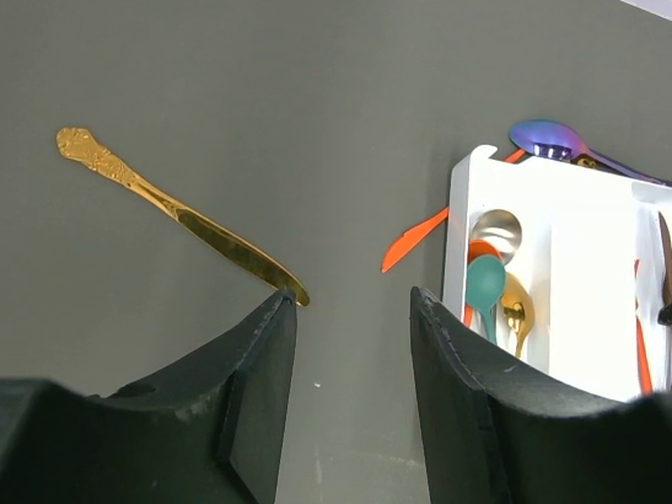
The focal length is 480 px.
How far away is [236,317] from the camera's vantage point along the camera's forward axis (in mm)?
362

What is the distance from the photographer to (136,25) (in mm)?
397

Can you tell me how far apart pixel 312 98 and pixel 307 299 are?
174 mm

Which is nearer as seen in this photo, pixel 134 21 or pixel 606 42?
pixel 134 21

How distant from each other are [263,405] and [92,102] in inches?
14.10

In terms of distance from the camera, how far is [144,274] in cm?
35.5

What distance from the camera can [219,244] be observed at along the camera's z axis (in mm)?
371

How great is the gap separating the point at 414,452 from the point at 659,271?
292mm

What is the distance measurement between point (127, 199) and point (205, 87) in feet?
0.373

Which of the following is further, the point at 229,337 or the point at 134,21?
the point at 134,21

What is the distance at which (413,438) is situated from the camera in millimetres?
370

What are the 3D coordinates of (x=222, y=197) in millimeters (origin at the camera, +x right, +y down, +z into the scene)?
(-89, -43, 380)

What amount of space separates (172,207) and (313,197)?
111 mm

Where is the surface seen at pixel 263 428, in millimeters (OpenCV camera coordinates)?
(-15, 37, 101)

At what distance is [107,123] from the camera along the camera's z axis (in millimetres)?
374

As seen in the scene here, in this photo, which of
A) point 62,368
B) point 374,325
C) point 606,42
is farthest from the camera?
point 606,42

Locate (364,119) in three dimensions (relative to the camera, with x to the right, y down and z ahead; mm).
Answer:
(25, -117, 421)

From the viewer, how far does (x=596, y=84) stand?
1.606 feet

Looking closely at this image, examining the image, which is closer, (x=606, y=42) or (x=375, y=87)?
(x=375, y=87)

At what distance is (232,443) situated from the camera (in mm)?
77

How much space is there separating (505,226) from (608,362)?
156mm

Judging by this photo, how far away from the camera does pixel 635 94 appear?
19.61 inches

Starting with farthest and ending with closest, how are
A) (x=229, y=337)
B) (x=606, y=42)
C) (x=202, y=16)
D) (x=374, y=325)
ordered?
(x=606, y=42), (x=202, y=16), (x=374, y=325), (x=229, y=337)
